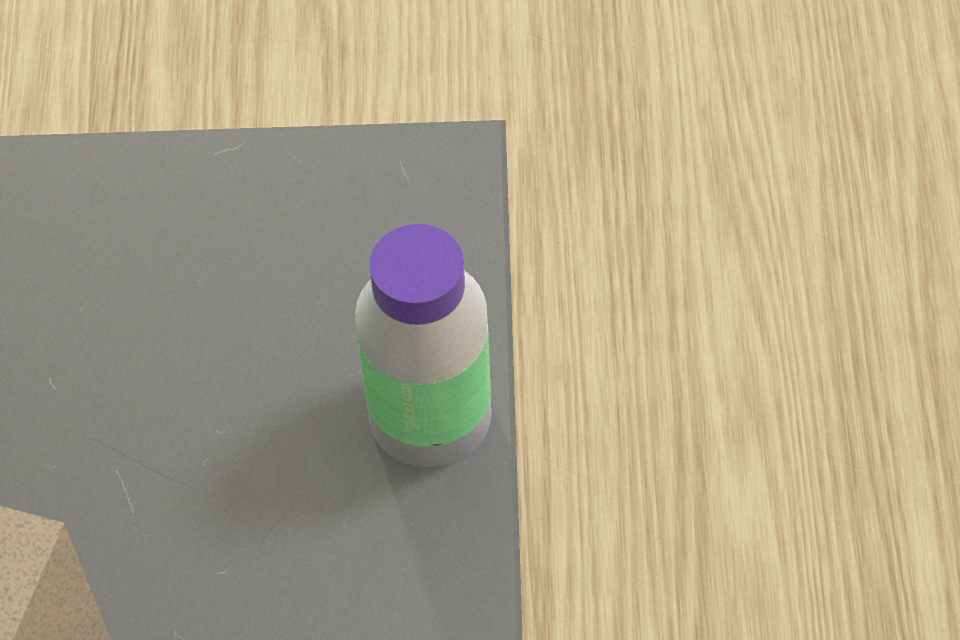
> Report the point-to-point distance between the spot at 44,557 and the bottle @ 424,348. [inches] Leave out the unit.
8.7
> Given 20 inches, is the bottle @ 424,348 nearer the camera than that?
no
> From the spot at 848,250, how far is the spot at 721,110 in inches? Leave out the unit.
6.4
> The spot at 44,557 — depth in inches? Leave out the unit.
20.4
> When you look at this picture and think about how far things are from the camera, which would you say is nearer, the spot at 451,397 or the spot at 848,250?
spot at 451,397
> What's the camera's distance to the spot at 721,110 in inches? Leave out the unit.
70.5
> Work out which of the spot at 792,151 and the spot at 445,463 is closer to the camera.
spot at 445,463
